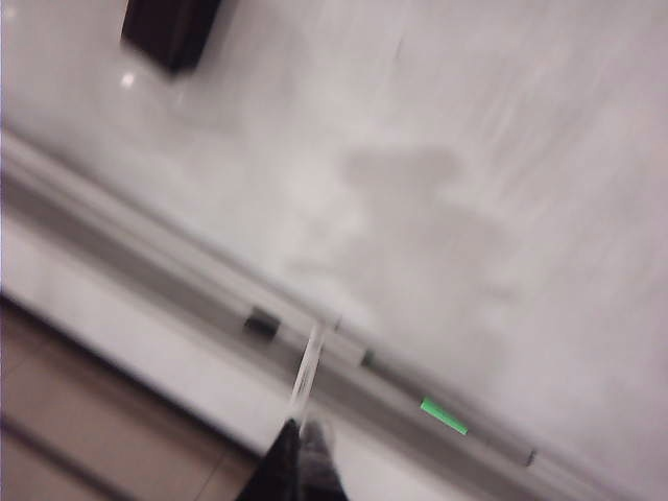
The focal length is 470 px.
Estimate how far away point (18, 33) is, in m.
0.432
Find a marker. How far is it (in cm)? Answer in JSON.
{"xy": [308, 370], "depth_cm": 43.5}
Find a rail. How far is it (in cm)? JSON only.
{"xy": [189, 283], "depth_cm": 48.6}
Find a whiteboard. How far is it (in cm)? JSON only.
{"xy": [501, 157], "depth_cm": 31.9}
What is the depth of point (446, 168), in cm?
34.0
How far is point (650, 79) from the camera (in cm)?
26.2
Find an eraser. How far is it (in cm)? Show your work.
Position in the image: (172, 29)
Edge pixels: (121, 37), (208, 37)
Apparent size = 208 - 121 = 87 px
True size: about 6.3 cm
Depth = focal length * true size / apparent size = 470 * 6.3 / 87 = 34.0 cm
